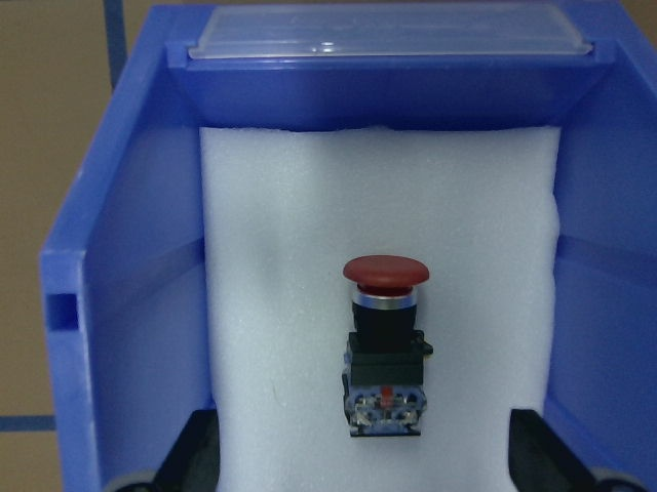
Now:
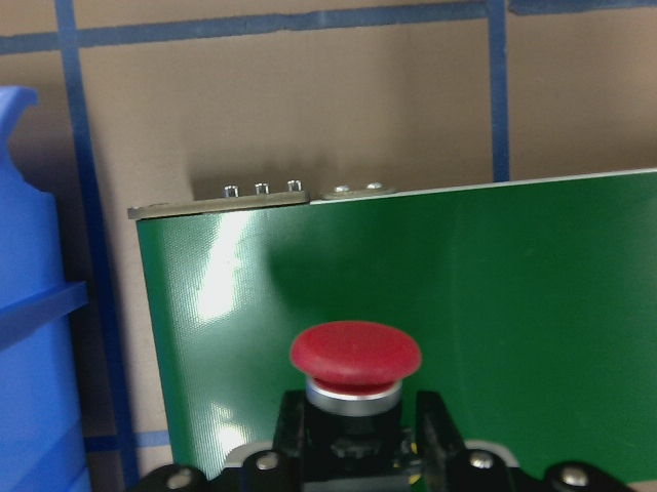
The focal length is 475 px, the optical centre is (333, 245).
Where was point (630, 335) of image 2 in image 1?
out of view
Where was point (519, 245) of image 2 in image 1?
out of view
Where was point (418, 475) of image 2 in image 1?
on the gripper
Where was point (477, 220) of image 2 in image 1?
out of view
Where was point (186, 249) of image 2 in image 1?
out of view
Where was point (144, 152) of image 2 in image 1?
out of view
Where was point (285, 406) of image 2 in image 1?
on the gripper
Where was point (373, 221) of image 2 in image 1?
out of view
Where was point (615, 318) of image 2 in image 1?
out of view
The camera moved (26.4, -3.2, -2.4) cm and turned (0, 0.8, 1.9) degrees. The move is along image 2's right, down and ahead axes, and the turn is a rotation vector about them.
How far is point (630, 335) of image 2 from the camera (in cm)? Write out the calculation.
Match in image 1: out of view, so can't triangulate
Depth ~ 21.6 cm
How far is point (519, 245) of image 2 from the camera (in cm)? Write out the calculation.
Match in image 1: out of view, so can't triangulate
Depth ~ 20.9 cm
